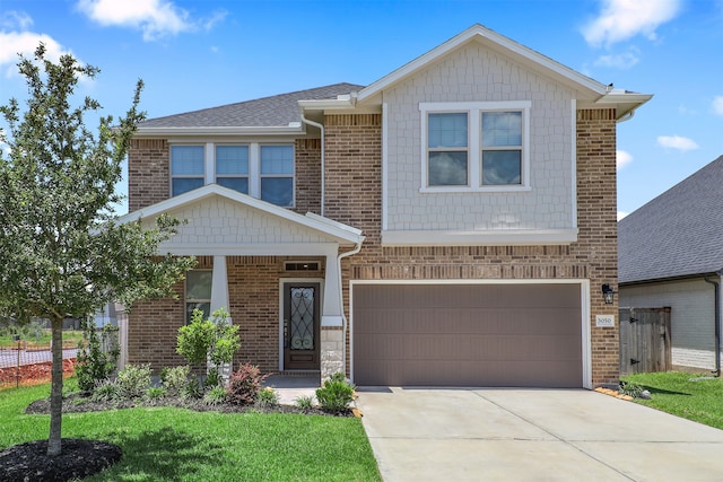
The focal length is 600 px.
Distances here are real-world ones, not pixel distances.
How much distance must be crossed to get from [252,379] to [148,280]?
11.4 ft

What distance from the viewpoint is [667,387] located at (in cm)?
1287

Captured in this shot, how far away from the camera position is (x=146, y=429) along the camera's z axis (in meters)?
7.76

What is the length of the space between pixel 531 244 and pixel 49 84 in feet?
29.3

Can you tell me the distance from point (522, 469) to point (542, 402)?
171 inches

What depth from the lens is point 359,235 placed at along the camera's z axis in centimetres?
1116

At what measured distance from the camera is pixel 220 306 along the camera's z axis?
10961 mm

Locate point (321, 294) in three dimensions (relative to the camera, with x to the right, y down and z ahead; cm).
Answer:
(-90, 119, 1341)

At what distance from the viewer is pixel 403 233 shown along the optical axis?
1184cm

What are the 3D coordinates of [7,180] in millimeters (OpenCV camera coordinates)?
(-3620, -624, 6094)

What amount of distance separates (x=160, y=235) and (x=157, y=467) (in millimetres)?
2589

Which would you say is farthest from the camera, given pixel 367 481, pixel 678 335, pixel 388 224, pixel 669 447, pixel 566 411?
pixel 678 335

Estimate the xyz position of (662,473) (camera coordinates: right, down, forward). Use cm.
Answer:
(327, 253, 647)

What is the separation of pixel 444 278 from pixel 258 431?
5.63 m

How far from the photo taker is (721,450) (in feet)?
24.4

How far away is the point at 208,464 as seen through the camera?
6316 millimetres

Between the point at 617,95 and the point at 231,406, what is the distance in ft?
30.4

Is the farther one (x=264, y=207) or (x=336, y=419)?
(x=264, y=207)

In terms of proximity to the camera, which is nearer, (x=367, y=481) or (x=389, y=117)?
(x=367, y=481)

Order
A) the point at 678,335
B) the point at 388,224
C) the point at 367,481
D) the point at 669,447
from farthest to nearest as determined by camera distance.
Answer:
the point at 678,335 > the point at 388,224 > the point at 669,447 > the point at 367,481

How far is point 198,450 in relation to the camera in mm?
6797

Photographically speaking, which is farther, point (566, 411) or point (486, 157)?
point (486, 157)

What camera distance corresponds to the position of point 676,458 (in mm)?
7070
